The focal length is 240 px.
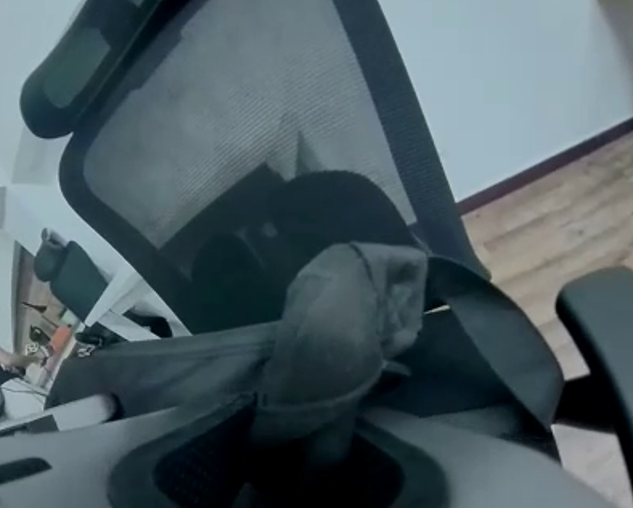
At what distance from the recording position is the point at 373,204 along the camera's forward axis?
0.880ft

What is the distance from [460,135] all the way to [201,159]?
902 mm

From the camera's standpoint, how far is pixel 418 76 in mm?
680

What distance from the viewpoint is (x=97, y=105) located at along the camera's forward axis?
0.749 feet

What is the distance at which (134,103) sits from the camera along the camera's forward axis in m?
0.249

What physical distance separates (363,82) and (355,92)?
1.3 centimetres

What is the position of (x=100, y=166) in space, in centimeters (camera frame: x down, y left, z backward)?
(-14.9, 33.1, -28.7)

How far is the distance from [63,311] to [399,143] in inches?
88.68

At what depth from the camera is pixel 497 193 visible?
0.977 meters

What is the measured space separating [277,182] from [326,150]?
0.228 ft

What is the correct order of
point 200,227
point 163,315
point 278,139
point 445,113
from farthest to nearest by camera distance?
point 163,315 > point 445,113 > point 200,227 > point 278,139

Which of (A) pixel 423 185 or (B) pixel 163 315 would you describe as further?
(B) pixel 163 315

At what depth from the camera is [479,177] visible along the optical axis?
35.96 inches

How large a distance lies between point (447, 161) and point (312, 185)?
2.757ft

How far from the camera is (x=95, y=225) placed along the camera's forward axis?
30.5 cm

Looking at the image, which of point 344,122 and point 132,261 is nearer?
point 344,122

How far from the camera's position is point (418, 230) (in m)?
0.274

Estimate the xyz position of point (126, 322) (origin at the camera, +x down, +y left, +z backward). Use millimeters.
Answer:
(212, 613, -620)

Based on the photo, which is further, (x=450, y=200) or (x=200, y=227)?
(x=200, y=227)

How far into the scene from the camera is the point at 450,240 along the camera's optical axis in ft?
0.874

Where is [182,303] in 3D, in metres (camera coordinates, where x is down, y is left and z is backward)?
(0.077, 0.216, -0.349)

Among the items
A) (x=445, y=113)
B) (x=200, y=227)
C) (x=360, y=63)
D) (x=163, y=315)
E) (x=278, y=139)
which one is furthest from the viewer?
(x=163, y=315)

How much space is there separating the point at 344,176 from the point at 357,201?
31 mm
